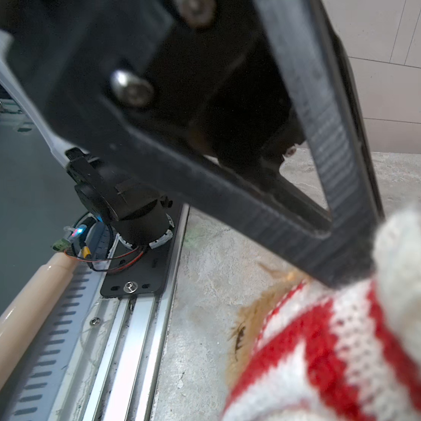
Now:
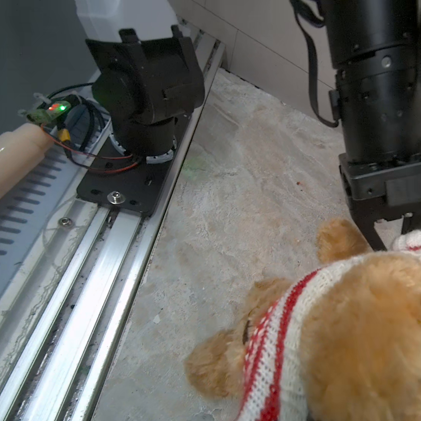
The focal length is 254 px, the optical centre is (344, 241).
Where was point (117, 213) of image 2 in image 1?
[136, 300]
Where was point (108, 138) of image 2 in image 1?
[119, 240]
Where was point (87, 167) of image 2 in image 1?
[106, 270]
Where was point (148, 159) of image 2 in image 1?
[151, 245]
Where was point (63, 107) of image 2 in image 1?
[80, 230]
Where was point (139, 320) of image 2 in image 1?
[165, 389]
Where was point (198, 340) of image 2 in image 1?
[221, 394]
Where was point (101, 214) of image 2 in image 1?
[123, 304]
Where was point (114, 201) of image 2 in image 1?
[130, 290]
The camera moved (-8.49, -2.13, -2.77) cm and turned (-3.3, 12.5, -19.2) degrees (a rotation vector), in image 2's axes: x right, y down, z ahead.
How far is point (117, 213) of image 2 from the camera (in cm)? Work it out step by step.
In image 1: (136, 300)
Lens distortion: small, but non-square pixels can throw off triangulation
Depth ≈ 30.6 cm
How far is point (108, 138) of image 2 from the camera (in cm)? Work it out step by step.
In image 1: (119, 240)
Lens distortion: small, but non-square pixels can throw off triangulation
Depth ≈ 32.0 cm
